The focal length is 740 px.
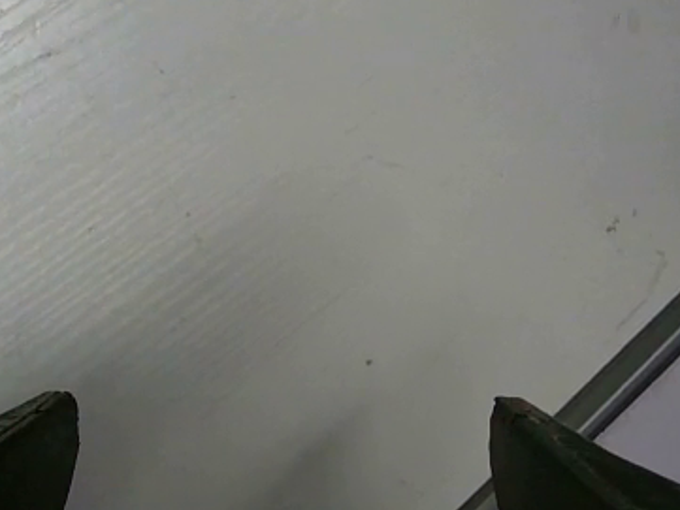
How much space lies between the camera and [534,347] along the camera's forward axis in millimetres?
267

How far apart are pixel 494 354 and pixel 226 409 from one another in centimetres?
9.8

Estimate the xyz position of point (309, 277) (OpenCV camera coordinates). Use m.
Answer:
(-0.009, 0.007, 0.228)

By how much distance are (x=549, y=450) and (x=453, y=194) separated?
5.78 inches

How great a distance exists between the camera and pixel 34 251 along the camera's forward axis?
0.193 metres

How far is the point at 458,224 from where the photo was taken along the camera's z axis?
250mm

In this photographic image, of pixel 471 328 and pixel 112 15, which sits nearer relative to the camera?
pixel 112 15

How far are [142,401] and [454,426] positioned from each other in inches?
4.29

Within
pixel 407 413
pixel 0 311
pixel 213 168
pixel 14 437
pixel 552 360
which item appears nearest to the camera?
pixel 14 437

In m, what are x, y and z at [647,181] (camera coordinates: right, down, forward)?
(0.115, -0.027, 0.285)

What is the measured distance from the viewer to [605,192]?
10.90 inches

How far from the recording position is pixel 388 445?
0.244m

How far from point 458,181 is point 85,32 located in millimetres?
123

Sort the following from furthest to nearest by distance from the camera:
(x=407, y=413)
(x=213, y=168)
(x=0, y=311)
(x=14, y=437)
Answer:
(x=407, y=413)
(x=213, y=168)
(x=0, y=311)
(x=14, y=437)

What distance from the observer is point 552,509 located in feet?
0.351

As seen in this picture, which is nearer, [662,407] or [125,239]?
[125,239]

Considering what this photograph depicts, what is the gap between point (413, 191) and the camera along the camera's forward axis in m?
0.242

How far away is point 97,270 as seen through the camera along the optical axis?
0.659 ft

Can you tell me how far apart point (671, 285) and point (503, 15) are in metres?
0.125

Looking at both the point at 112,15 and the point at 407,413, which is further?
the point at 407,413

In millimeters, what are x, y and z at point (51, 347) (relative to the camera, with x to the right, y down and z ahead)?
(-78, 25, 196)

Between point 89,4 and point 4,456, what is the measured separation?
13.0cm

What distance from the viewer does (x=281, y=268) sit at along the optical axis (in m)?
0.224
